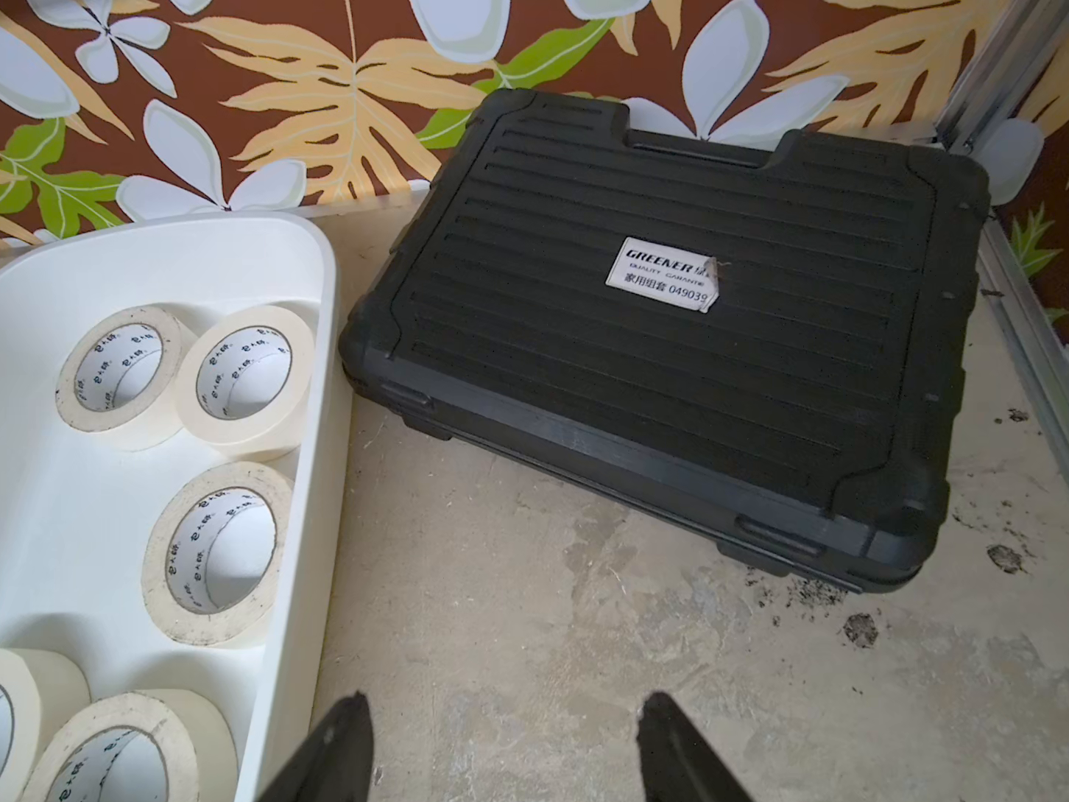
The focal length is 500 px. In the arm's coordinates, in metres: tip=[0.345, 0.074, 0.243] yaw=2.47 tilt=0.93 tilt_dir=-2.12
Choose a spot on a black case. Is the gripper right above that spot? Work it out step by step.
Black case: at (675, 367)
Spot straight below the gripper: (561, 710)
Offset right in the image ≈ 0.080 m
Offset up in the image ≈ 0.170 m
Image right, in the arm's axes = (cos(yaw), sin(yaw)) = (cos(2.47), sin(2.47)) = (-0.783, 0.622)
Image up, in the arm's axes = (-sin(yaw), cos(yaw)) = (-0.622, -0.783)
Move = offset right * image right + offset up * image up = 0.080 * (-0.783, 0.622) + 0.170 * (-0.622, -0.783) = (-0.168, -0.083) m
Goal = tip + move = (0.345, 0.074) + (-0.168, -0.083) = (0.177, -0.009) m
Distance to move = sqrt((-0.168)^2 + (-0.083)^2) = 0.187 m
Lined up (within 0.02 m)? 0.187 >= 0.02, so no
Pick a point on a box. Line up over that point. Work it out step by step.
Box: at (322, 398)
Spot straight below the gripper: (561, 710)
Offset right in the image ≈ -0.133 m
Offset up in the image ≈ 0.160 m
Image right, in the arm's axes = (cos(yaw), sin(yaw)) = (cos(2.47), sin(2.47)) = (-0.783, 0.622)
Image up, in the arm's axes = (-sin(yaw), cos(yaw)) = (-0.622, -0.783)
Move = offset right * image right + offset up * image up = -0.133 * (-0.783, 0.622) + 0.160 * (-0.622, -0.783) = (0.005, -0.208) m
Goal = tip + move = (0.345, 0.074) + (0.005, -0.208) = (0.350, -0.134) m
Distance to move = sqrt(0.005^2 + (-0.208)^2) = 0.208 m
Already lined up (within 0.02 m)? 0.208 >= 0.02, so no
